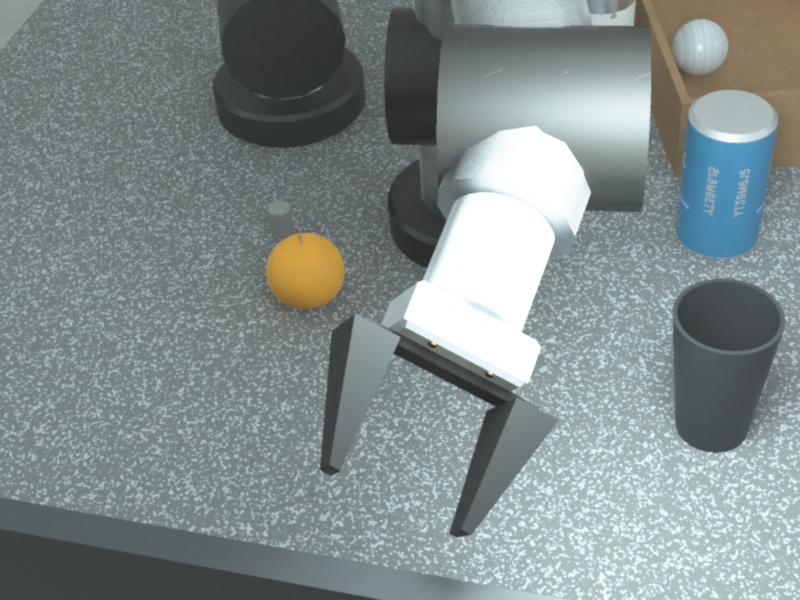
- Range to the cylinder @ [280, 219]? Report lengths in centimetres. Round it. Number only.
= 107
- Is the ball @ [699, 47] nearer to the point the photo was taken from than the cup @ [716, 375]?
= no
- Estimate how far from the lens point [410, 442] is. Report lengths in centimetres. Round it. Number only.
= 92
